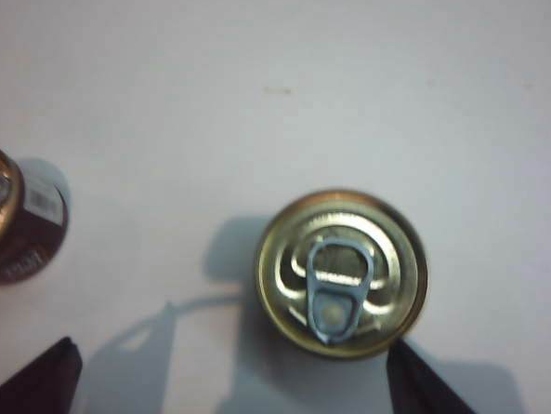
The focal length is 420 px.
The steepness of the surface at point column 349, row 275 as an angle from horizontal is 4°.
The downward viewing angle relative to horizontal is 70°.
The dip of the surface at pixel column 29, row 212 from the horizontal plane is 90°.
